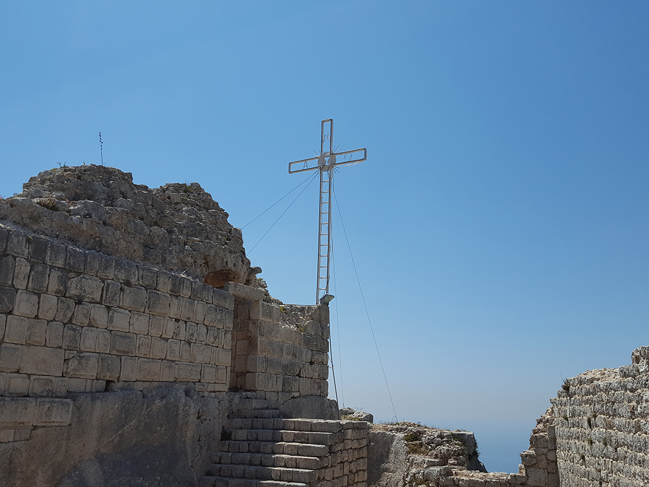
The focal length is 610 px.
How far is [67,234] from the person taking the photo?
8.37 metres

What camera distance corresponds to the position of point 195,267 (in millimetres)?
10394

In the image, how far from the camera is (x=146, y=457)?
28.1 ft

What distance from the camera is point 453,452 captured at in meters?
13.9

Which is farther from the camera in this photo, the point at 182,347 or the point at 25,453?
the point at 182,347

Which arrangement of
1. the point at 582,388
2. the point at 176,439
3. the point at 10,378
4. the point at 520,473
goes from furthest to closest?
the point at 520,473, the point at 582,388, the point at 176,439, the point at 10,378

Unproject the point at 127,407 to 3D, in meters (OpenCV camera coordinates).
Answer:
(-2.74, 2.27, 8.45)

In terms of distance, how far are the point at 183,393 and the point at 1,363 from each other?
3.02 meters

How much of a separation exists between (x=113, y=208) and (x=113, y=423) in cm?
313

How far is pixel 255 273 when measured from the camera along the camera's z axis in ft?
38.6

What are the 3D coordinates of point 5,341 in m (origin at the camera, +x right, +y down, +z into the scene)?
(-3.73, 1.15, 7.11)

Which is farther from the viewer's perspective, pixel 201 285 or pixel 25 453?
pixel 201 285

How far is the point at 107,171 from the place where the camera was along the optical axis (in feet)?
31.5

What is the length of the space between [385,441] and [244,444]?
5749 mm

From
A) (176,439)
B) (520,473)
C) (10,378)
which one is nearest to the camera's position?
(10,378)

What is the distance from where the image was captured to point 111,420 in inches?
324

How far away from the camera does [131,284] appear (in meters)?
8.93

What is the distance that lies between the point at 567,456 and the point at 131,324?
8.62 metres

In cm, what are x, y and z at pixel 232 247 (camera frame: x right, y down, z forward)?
(-172, 8, 1140)

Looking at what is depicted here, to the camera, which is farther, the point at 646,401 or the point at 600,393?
the point at 600,393

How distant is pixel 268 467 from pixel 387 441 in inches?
234

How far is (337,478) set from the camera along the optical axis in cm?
970

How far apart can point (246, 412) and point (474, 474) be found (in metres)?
5.55
